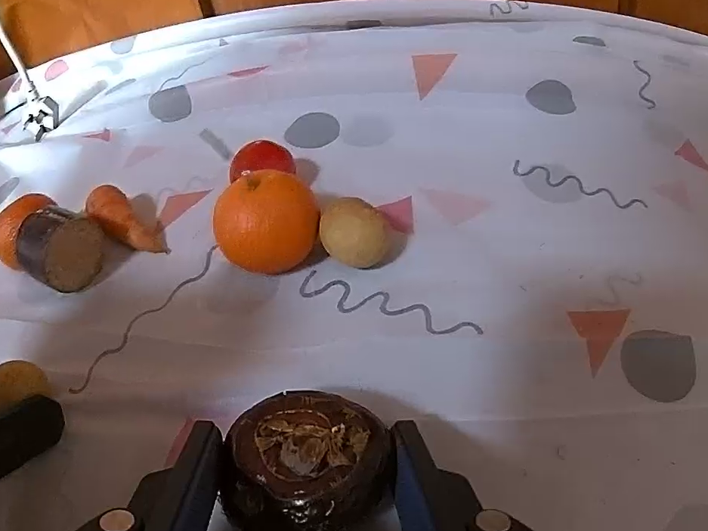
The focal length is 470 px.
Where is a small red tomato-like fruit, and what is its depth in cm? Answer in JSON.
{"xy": [261, 153], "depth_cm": 19.7}
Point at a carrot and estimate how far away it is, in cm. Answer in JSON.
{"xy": [109, 208], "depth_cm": 20.0}
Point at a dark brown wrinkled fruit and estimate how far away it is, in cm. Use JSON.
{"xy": [307, 464], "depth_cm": 10.3}
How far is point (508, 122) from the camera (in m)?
0.217
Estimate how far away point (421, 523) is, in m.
0.084
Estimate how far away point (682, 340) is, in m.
0.122
